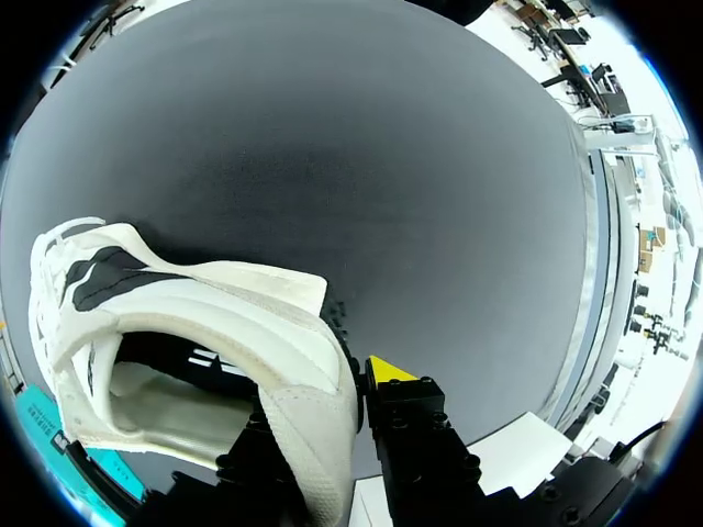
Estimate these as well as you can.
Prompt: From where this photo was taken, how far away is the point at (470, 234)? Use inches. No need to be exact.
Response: Around 8 inches.

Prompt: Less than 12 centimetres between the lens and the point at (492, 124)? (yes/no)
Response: no

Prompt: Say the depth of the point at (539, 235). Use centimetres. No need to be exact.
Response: It's 24 centimetres away.

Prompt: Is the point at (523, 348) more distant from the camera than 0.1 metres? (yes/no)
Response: yes

